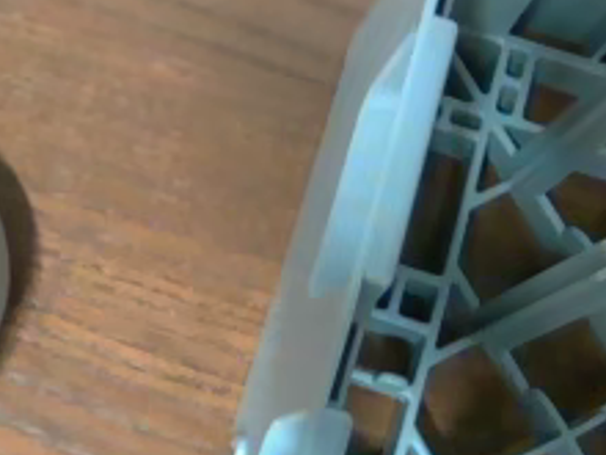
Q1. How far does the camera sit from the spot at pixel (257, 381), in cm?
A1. 27.1

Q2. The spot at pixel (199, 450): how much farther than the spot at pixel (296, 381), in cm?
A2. 6.3

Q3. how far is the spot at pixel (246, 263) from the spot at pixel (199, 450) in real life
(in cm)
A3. 6.3

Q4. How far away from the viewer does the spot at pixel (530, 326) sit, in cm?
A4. 28.4

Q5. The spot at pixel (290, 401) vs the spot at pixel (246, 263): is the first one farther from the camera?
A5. no

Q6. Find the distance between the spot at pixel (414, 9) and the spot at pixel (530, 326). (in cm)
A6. 10.7

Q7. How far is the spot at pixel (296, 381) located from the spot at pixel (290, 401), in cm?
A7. 0.5

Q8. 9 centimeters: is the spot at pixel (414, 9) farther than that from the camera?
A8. yes

